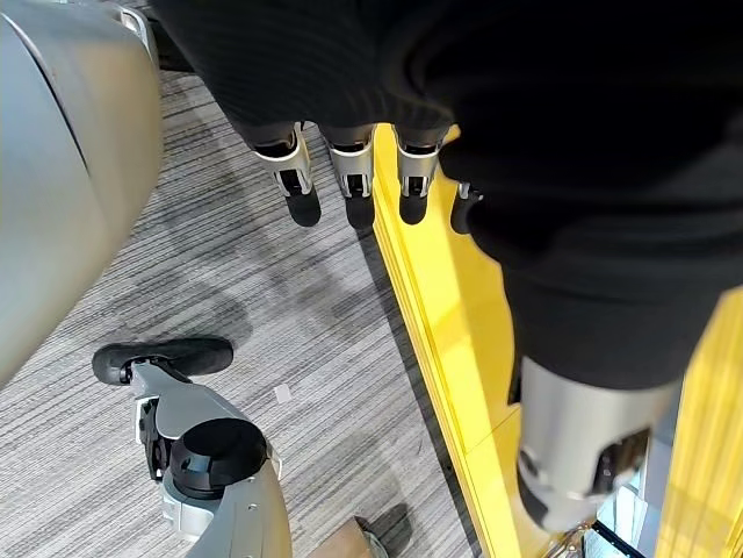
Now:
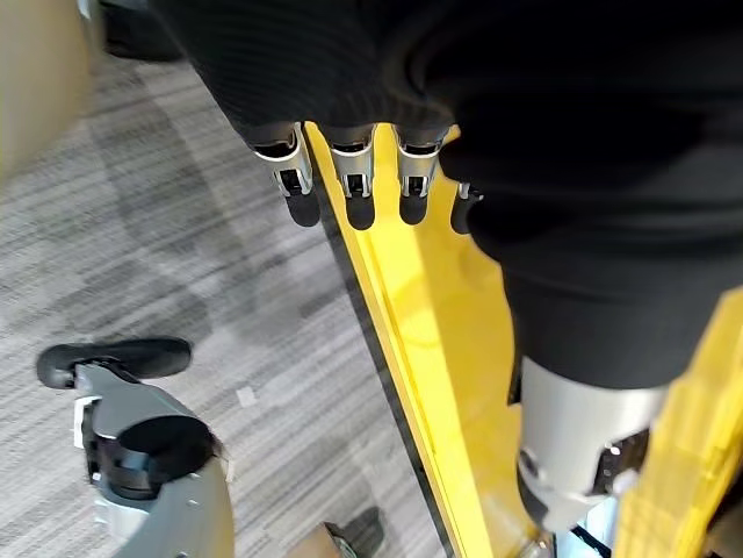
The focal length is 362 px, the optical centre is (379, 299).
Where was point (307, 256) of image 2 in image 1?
[338, 258]
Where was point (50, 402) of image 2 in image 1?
[106, 397]
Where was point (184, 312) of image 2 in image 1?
[226, 312]
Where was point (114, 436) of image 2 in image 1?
[176, 437]
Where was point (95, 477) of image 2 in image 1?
[158, 474]
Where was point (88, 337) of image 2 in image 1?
[140, 337]
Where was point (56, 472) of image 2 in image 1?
[109, 461]
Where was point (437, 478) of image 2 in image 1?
[467, 478]
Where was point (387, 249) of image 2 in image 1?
[420, 252]
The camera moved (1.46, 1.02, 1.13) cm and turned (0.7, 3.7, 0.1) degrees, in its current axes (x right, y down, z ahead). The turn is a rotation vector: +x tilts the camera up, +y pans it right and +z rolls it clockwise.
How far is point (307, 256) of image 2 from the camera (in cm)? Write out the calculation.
Same point in image 1: (338, 258)
Lens distortion: small
Corrected for the turn = (338, 258) rotated by (-0.7, -3.7, -0.1) degrees = (314, 262)
Shift in x = 314 - 307 = 7 px, too small to triangulate
Depth: about 68.6 cm
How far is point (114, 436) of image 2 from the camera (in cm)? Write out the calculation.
Same point in image 1: (176, 437)
Lens distortion: small
Corrected for the turn = (176, 437) rotated by (-0.7, -3.7, -0.1) degrees = (143, 448)
Shift in x = 143 - 114 = 29 px
Pixels from centre = 143 - 379 = -236 px
Depth = (focal length * move right - pixels from centre * move ahead) / shift = (362 * 1.46 - (-236) * 1.13) / 29 = (528.52 - (-266.68)) / 29 = 795.2 / 29 = 27.4 cm
